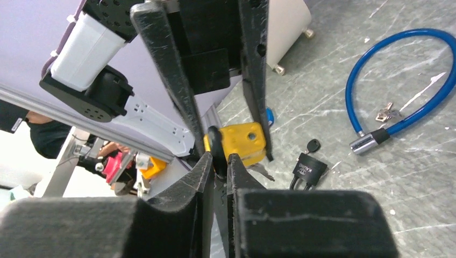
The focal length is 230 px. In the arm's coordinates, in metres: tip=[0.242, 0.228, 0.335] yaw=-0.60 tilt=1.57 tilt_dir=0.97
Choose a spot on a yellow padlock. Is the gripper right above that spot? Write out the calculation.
Yellow padlock: at (242, 135)
Going straight down, the gripper lands at: (397, 246)
Error right in the picture ≈ 0.000 m
Error up in the picture ≈ 0.028 m
Picture right, in the arm's axes = (cos(yaw), sin(yaw)) = (cos(-0.60), sin(-0.60)) = (0.825, -0.565)
Picture up, in the arm's axes = (-sin(yaw), cos(yaw)) = (0.565, 0.825)
Move = error right * picture right + error up * picture up = 0.000 * (0.825, -0.565) + 0.028 * (0.565, 0.825) = (0.016, 0.023) m
Goal = tip + move = (0.242, 0.228) + (0.016, 0.023) = (0.258, 0.251) m
Distance to move = sqrt(0.016^2 + 0.023^2) = 0.028 m
Lined up (within 0.02 m)? 0.028 >= 0.02, so no
